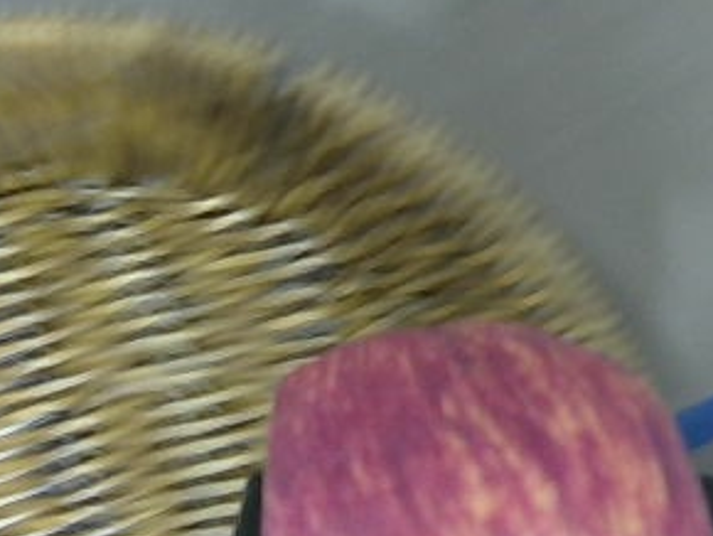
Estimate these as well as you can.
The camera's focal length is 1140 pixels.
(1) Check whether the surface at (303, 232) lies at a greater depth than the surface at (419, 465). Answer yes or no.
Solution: yes
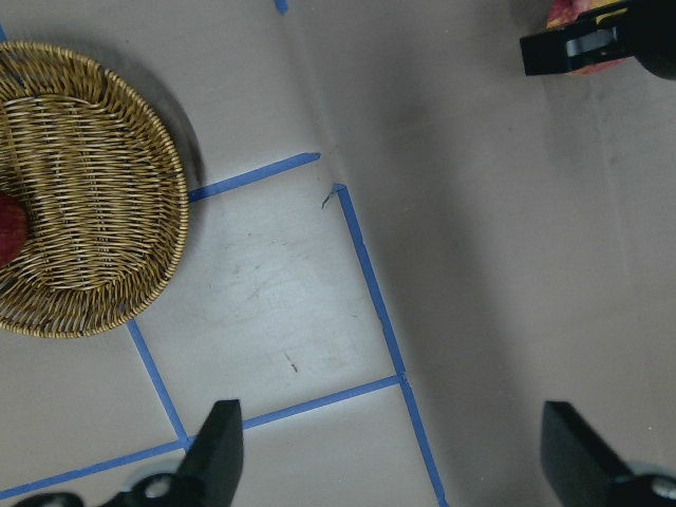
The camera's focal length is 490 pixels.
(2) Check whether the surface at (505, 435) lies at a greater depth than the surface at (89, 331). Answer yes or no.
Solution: yes
